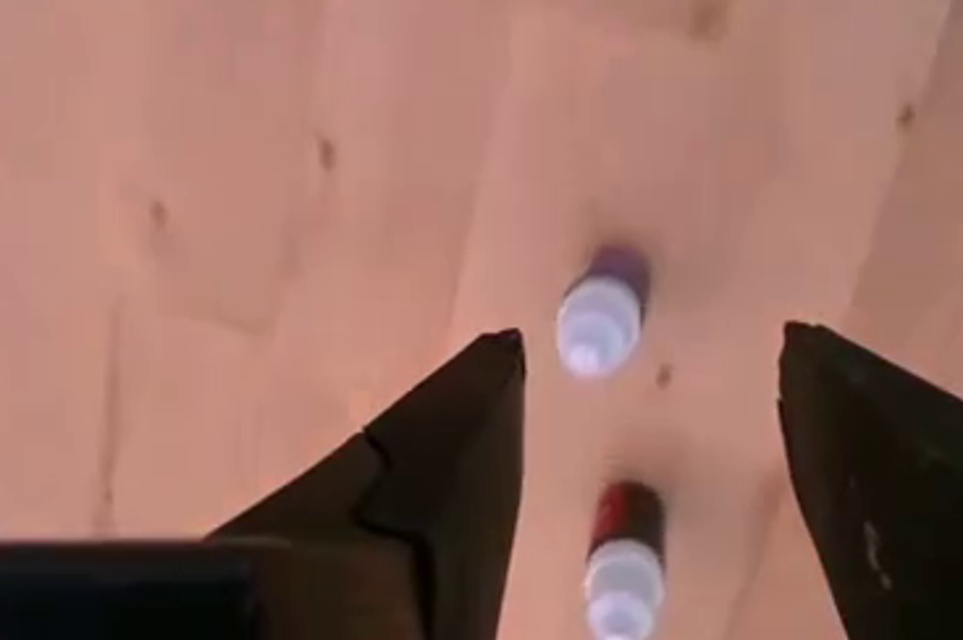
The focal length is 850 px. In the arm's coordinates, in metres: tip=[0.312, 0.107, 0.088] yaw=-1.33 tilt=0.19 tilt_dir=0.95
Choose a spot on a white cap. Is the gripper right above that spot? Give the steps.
White cap: pixel (602, 305)
Where the gripper would land: (659, 192)
Offset right in the image ≈ -0.013 m
Offset up in the image ≈ -0.024 m
Image right, in the arm's axes = (cos(yaw), sin(yaw)) = (cos(-1.33), sin(-1.33)) = (0.238, -0.971)
Image up, in the arm's axes = (-sin(yaw), cos(yaw)) = (0.971, 0.238)
Move = offset right * image right + offset up * image up = -0.013 * (0.238, -0.971) + (-0.024) * (0.971, 0.238) = (-0.026, 0.007) m
Goal = tip + move = (0.312, 0.107) + (-0.026, 0.007) = (0.286, 0.114) m
Length of the move = sqrt((-0.026)^2 + 0.007^2) = 0.027 m
Lined up (within 0.02 m)? 0.027 >= 0.02, so no
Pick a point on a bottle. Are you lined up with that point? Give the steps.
Bottle: pixel (625, 549)
Where the gripper would land: (659, 192)
Offset right in the image ≈ -0.006 m
Offset up in the image ≈ -0.086 m
Image right, in the arm's axes = (cos(yaw), sin(yaw)) = (cos(-1.33), sin(-1.33)) = (0.238, -0.971)
Image up, in the arm's axes = (-sin(yaw), cos(yaw)) = (0.971, 0.238)
Move = offset right * image right + offset up * image up = -0.006 * (0.238, -0.971) + (-0.086) * (0.971, 0.238) = (-0.085, -0.015) m
Goal = tip + move = (0.312, 0.107) + (-0.085, -0.015) = (0.227, 0.092) m
Length of the move = sqrt((-0.085)^2 + (-0.015)^2) = 0.086 m
Lined up (within 0.02 m)? 0.086 >= 0.02, so no
